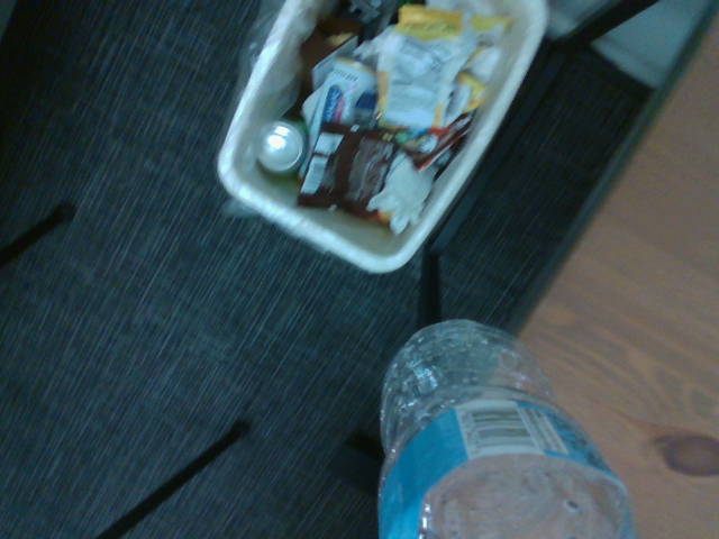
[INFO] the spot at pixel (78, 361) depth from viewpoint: 1.13 meters.
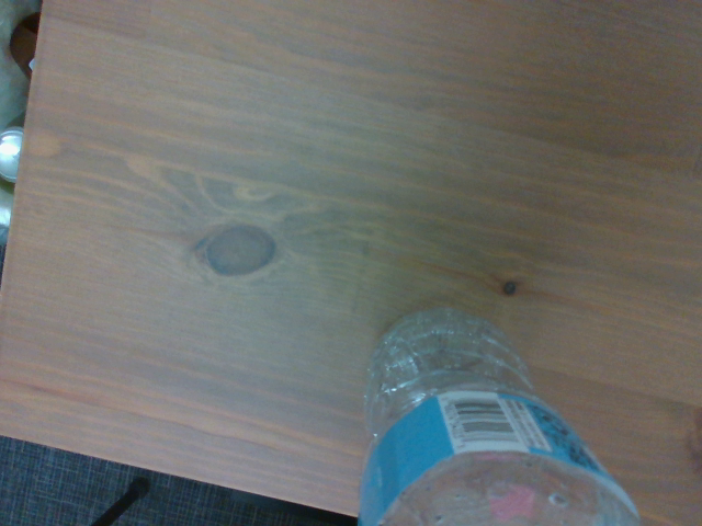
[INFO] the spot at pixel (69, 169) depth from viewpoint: 0.27 meters.
